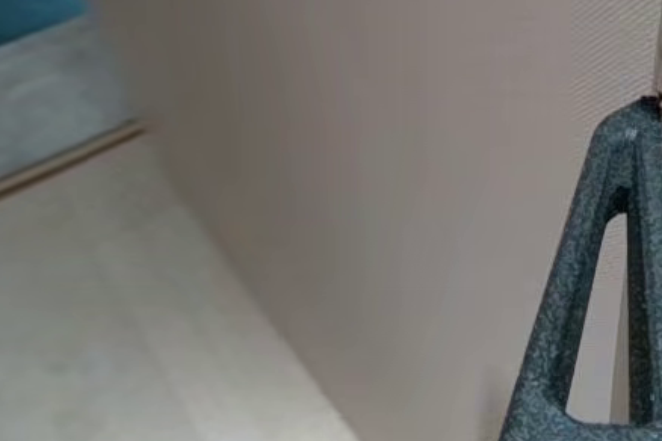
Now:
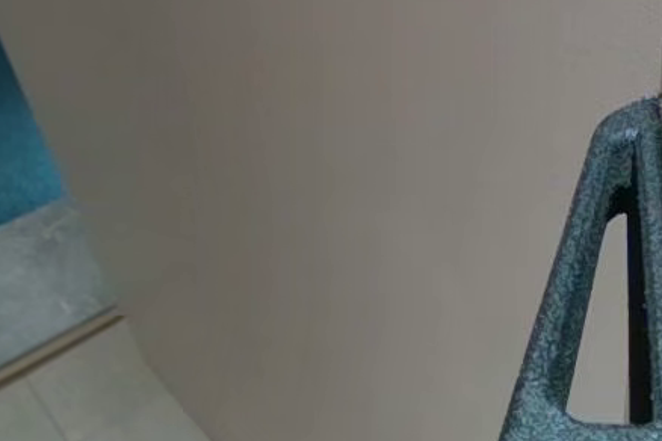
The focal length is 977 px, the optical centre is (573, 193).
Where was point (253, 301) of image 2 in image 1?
[231, 107]
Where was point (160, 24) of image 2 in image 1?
out of view
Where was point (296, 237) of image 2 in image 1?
[251, 37]
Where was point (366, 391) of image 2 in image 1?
[321, 198]
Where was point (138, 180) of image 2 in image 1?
out of view
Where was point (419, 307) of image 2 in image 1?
[346, 107]
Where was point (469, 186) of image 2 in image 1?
out of view
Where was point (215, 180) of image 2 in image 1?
out of view
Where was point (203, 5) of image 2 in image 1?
out of view
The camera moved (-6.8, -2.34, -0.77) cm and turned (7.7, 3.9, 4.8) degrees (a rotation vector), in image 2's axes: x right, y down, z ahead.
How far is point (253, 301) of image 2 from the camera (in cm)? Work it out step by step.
Match in image 1: (231, 107)
Lens distortion: small
Corrected for the turn = (231, 107) rotated by (-7.7, -3.9, -4.8) degrees = (154, 270)
Disparity in x = 154 - 253 = -99 px
Pixels from centre = 154 - 573 = -419 px
Depth = (focal length * move right - pixels from centre * move ahead) / disparity = (977 * (-6.8) - (-419) * (-0.77)) / (-99) = (-6643.6 - 322.63) / (-99) = -6966.23 / (-99) = 70.4 cm
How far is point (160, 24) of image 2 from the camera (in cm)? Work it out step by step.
Match in image 1: out of view, so can't triangulate
Depth by eye: about 54.7 cm
